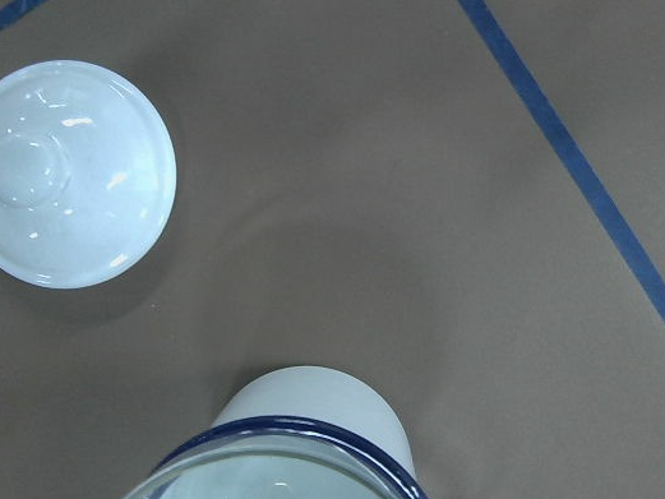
What's the camera's distance to the white knobbed lid at [64, 174]?
(A) 20.2 inches
(B) 9.8 inches
(B) 9.8 inches

What's the camera's distance to the spot at pixel [207, 277]?
(A) 5.7 inches
(B) 11.3 inches
(B) 11.3 inches

What's the camera's distance to the spot at pixel [106, 332]?
(A) 7.7 inches
(B) 5.2 inches
(C) 11.4 inches
(D) 17.0 inches
(C) 11.4 inches

What's the camera's distance to the spot at pixel [657, 263]?
(A) 10.9 inches
(B) 5.3 inches
(A) 10.9 inches

What's the camera's distance to the spot at pixel [363, 361]?
(A) 46.4 inches
(B) 22.8 inches
(C) 11.2 inches
(C) 11.2 inches

